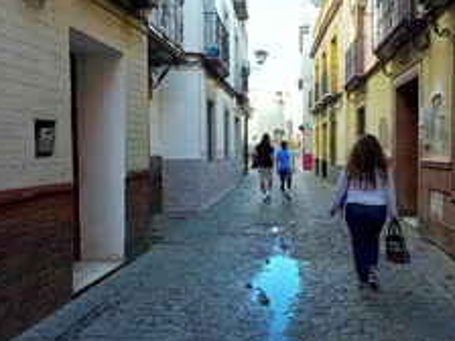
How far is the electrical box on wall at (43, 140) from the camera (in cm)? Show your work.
Endpoints: (45, 119), (45, 157)
True size ≈ 34.3 cm
Size in the image = 157 − 119 = 38 px
Focal length ≈ 500 px
Depth = focal length × true size / size in the image = 500 × 34.3 / 38 = 451.3 cm
